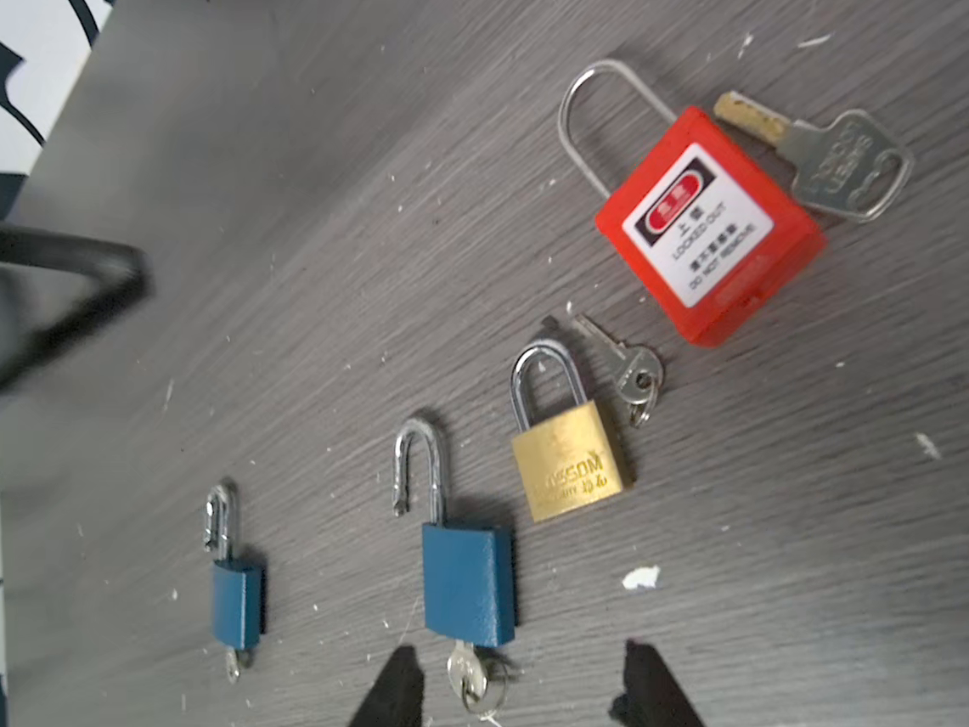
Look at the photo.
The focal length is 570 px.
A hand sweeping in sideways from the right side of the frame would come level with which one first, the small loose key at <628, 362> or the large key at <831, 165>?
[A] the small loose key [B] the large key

[B] the large key

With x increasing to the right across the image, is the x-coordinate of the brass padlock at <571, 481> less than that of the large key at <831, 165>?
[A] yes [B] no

[A] yes

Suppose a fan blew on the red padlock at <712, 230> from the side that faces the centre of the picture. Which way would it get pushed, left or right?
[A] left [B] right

[B] right

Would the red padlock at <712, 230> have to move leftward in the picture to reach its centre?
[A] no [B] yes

[B] yes

